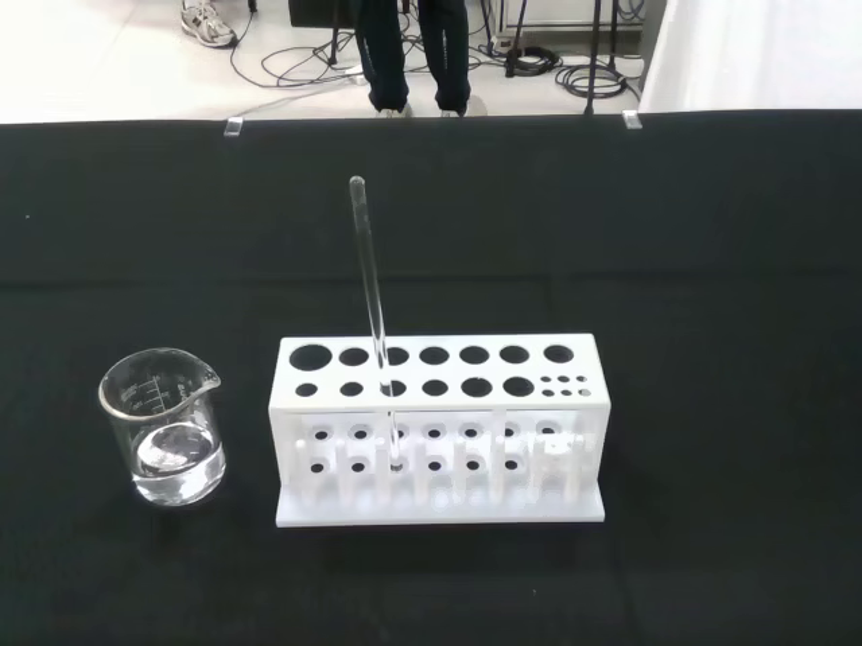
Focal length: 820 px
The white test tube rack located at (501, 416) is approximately 13.1 centimeters in width.
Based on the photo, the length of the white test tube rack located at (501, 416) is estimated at 22.6 centimeters.
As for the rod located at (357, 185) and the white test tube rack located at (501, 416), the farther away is the white test tube rack.
